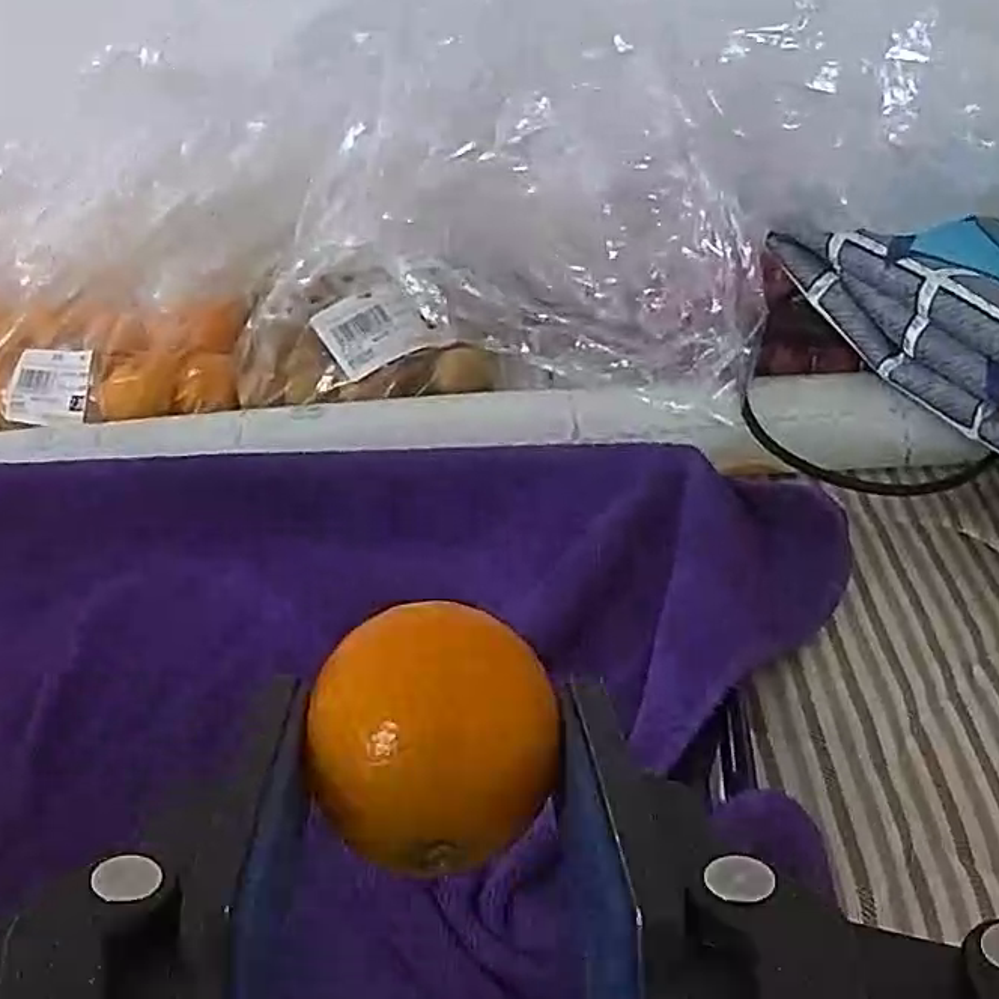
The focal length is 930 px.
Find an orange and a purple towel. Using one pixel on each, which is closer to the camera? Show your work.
Orange: at (434, 709), depth ≈ 10.2 cm
Purple towel: at (17, 655), depth ≈ 29.9 cm
Comparison: 10.2 < 29.9
Answer: orange
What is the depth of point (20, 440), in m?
0.360
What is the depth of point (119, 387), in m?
0.387
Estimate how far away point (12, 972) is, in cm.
6.2
